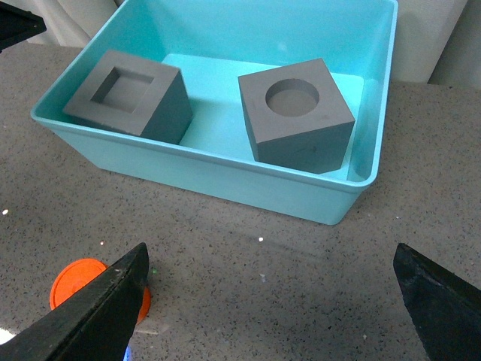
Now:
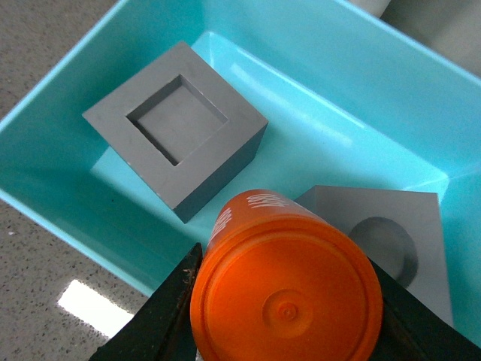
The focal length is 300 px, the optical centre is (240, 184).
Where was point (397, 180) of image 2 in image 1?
hidden
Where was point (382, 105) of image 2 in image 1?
[289, 45]
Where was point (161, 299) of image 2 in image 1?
on the gripper
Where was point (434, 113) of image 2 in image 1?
[318, 31]
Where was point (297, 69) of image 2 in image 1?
[230, 50]
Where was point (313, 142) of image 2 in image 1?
hidden
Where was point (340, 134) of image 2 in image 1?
hidden
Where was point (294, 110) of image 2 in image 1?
[238, 76]
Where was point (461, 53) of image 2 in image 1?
out of view
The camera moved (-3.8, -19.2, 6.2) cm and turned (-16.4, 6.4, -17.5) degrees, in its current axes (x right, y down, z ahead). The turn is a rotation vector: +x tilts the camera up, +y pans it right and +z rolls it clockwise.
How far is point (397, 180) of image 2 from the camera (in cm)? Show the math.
In image 1: hidden, so can't triangulate
Depth ≈ 29.5 cm
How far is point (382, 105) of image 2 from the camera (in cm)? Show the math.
In image 1: (289, 45)
Lens distortion: small
Corrected for the turn = (289, 45) rotated by (16.4, -6.4, 17.5) degrees = (322, -51)
Disparity in y = -51 − 105 = -156 px
Pixels from centre = -51 − 184 = -235 px
Depth = (focal length × move down − pixels from centre × move ahead) / disparity = (300 × (-19.2) − (-235) × 6.2) / (-156) = (-5760 − (-1457)) / (-156) = -4303 / (-156) = 27.6 cm
